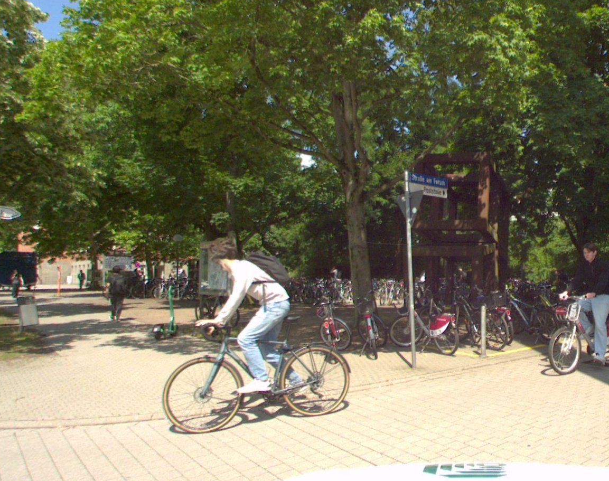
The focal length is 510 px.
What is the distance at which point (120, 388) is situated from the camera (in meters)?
7.34

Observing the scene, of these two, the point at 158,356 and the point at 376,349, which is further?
the point at 158,356

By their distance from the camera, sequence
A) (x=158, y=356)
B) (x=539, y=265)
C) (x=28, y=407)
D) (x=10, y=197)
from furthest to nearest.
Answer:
(x=539, y=265)
(x=10, y=197)
(x=158, y=356)
(x=28, y=407)

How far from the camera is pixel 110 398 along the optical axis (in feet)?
22.3

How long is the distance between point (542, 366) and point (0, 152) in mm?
11203

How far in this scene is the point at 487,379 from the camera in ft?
20.2

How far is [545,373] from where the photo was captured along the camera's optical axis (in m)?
6.42

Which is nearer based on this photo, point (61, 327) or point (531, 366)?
point (531, 366)

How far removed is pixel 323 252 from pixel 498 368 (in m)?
43.7

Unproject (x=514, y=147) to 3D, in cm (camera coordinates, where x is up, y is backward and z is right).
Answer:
(159, -817, 355)

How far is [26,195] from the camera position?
21.5 m

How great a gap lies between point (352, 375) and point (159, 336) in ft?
20.5

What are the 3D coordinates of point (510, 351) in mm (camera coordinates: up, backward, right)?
(-1876, -8154, 3522)

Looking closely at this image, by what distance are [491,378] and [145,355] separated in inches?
242

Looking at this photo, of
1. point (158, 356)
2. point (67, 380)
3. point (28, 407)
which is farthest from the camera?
point (158, 356)

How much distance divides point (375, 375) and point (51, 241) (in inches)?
1816

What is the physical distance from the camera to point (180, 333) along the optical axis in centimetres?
1299

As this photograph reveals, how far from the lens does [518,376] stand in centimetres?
639

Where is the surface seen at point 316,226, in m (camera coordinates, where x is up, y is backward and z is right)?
(1.00, -40.19, 1.37)

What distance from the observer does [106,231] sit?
1982 inches

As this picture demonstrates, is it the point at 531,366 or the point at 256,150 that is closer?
the point at 531,366

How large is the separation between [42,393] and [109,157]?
2127cm

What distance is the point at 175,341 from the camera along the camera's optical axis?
38.0 feet
